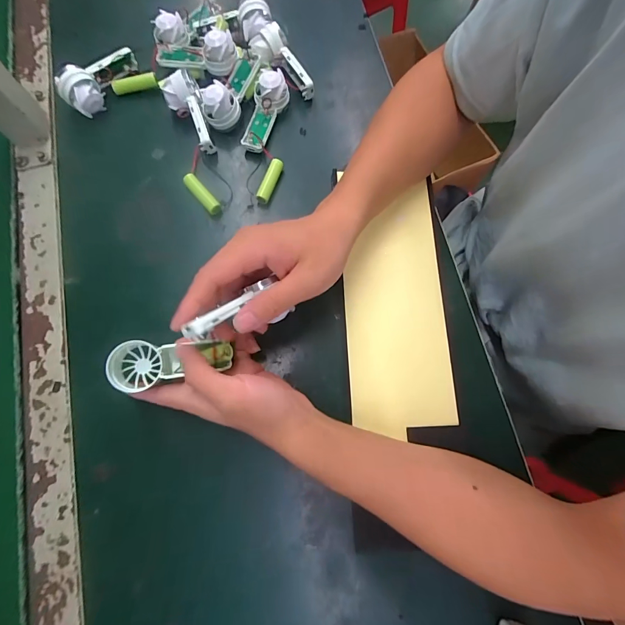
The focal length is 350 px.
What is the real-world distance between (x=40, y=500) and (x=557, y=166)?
50.0 centimetres

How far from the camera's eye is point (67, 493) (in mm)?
307

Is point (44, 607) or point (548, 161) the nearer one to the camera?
point (548, 161)

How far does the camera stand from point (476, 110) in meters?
0.321

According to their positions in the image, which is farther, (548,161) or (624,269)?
(548,161)

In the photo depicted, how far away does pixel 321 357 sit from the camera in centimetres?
34.1

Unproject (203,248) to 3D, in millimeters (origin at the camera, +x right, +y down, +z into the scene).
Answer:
(-116, -68, 371)

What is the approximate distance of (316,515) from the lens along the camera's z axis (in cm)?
30.8

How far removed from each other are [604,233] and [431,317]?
17.2 cm

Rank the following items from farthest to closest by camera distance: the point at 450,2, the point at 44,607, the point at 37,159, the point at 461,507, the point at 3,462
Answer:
the point at 450,2
the point at 3,462
the point at 37,159
the point at 44,607
the point at 461,507

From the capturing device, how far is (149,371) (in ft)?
0.989

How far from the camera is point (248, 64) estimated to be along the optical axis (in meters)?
0.389

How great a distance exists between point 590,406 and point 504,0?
31.6cm

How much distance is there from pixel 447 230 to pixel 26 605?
1.941 feet

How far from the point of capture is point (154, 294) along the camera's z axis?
0.355 m

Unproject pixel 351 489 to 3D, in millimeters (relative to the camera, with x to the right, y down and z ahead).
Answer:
(29, 134, 263)

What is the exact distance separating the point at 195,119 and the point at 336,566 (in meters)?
0.455

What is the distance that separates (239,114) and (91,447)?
1.216 ft

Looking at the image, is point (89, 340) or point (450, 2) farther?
point (450, 2)

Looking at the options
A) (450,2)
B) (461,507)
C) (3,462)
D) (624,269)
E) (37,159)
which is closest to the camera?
(624,269)

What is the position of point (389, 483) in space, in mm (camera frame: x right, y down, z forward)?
(59, 130, 265)

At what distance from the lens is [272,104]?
39.2 cm

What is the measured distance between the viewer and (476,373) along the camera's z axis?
35.5 cm
